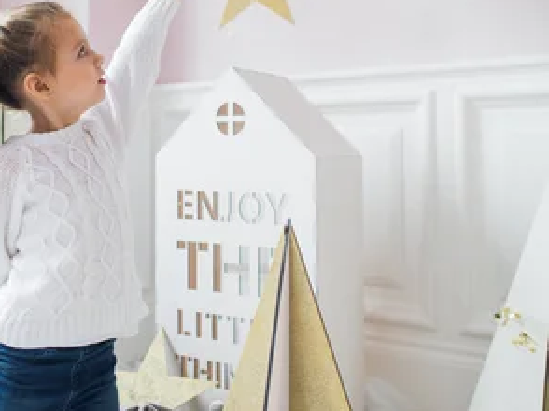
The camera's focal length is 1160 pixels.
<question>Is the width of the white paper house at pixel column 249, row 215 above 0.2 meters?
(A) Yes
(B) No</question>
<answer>A</answer>
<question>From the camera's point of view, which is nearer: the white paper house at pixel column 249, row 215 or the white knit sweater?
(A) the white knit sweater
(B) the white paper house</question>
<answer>A</answer>
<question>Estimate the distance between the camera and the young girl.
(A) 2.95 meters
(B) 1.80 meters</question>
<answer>B</answer>
